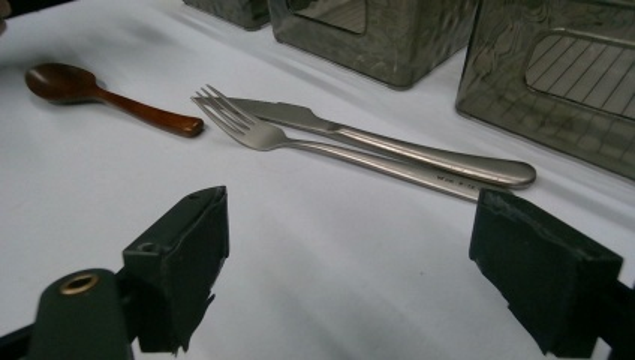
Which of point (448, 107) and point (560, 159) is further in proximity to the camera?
point (448, 107)

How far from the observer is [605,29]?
134 millimetres

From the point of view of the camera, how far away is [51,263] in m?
0.16

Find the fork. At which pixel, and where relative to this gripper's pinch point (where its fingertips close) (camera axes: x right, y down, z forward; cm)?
(300, 143), offset (-1.9, -2.9, 8.6)

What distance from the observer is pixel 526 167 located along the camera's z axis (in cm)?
16.5

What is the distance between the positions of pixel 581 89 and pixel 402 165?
12.1 cm

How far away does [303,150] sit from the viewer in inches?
7.81

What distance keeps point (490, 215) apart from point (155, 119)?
0.710ft

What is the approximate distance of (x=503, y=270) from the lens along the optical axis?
0.268 ft

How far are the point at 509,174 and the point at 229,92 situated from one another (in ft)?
0.65

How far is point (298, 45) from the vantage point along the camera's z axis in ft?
0.93

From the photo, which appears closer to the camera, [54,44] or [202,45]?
[202,45]

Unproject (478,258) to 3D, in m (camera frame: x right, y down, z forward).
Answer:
(0.046, 0.022, 0.092)

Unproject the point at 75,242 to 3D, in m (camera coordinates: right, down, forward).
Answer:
(-0.127, 0.033, 0.169)

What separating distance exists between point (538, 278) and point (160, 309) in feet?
0.26

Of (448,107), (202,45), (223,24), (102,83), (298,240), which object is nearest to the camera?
(298,240)

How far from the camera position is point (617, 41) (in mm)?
133

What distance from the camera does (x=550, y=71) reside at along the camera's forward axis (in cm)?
20.3
